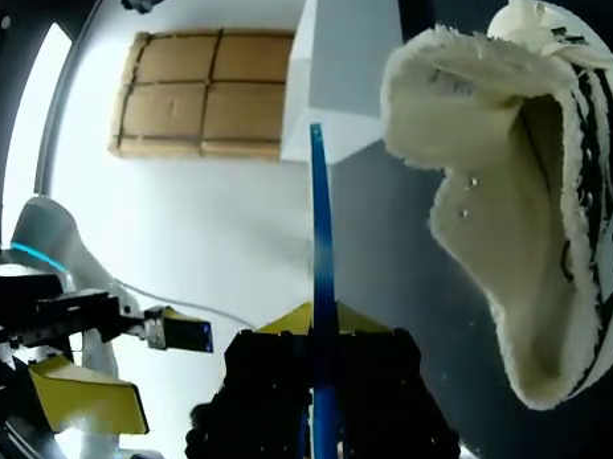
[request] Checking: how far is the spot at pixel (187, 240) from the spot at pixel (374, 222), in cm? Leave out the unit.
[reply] 127.8
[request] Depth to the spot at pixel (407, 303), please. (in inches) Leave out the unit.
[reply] 13.6
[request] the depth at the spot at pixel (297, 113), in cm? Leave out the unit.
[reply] 62.0
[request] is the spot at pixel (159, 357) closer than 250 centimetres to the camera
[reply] yes
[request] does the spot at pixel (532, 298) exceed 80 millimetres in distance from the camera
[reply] yes
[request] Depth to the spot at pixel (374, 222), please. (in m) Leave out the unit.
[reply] 0.464
